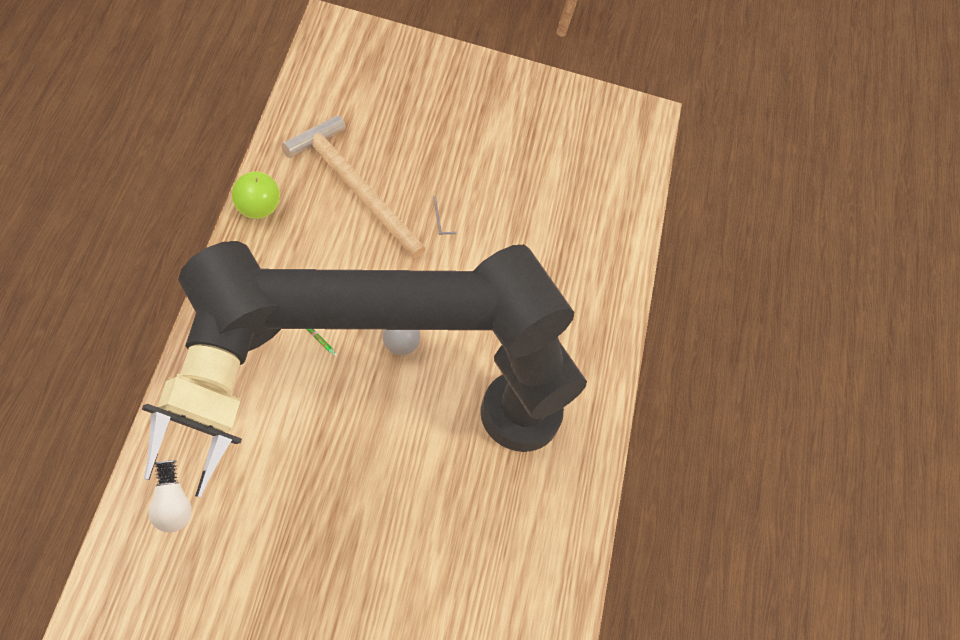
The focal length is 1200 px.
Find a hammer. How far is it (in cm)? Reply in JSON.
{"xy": [352, 178], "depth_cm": 191.8}
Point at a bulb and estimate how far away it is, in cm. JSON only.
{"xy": [168, 500], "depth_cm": 128.8}
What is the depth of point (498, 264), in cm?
138.4
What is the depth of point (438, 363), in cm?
179.8
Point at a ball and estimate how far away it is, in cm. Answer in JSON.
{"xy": [401, 341], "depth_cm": 175.0}
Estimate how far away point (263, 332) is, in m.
1.394
